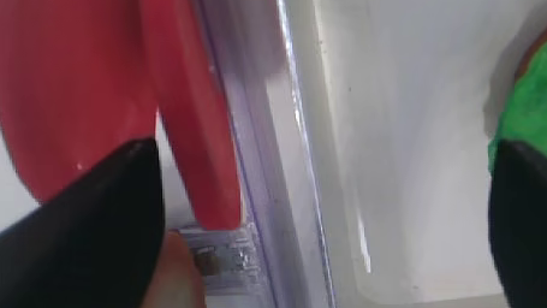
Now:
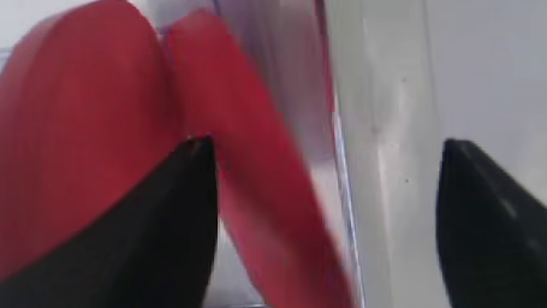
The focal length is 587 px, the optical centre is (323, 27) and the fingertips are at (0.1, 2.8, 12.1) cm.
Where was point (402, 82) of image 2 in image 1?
out of view
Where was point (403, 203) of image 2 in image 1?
[348, 110]
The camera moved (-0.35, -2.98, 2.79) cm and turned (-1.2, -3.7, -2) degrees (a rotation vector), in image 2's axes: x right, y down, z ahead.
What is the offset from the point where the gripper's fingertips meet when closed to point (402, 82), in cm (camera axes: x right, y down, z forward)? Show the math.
Match in image 1: out of view, so can't triangulate
Estimated depth ≈ 16.9 cm
Right of the camera = (x - centre x) * depth / focal length = (402 - 323) * 16.9 / 587 = 2.3 cm
Down from the camera = (y - centre y) * depth / focal length = (82 - 27) * 16.9 / 587 = 1.6 cm
Offset = (right, down, depth) - fingertips = (2.3, 1.6, 16.9) - (0.1, 2.8, 12.1) = (2.2, -1.2, 4.8) cm
Would the fingertips close on that exact spot? no
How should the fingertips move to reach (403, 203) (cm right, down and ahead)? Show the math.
Match in image 1: (348, 110)
Lens distortion: small
Corrected for the turn = (348, 110) rotated by (1.2, 3.7, 2) degrees = (383, 99)
Parallax in y = 99 - 203 = -104 px
Pixels from centre = 99 - 27 = 72 px
Depth = (focal length * move down - pixels from centre * move ahead) / parallax = (587 * (-2.98) - 72 * 2.79) / (-104) = (-1749.26 - 200.88) / (-104) = -1950.14 / (-104) = 18.8 cm
Right of the camera = (x - centre x) * depth / focal length = (403 - 323) * 18.8 / 587 = 2.6 cm
Down from the camera = (y - centre y) * depth / focal length = (203 - 27) * 18.8 / 587 = 5.6 cm
Offset = (right, down, depth) - fingertips = (2.6, 5.6, 18.8) - (0.1, 2.8, 12.1) = (2.5, 2.8, 6.7) cm
Would the fingertips close on that exact spot? no
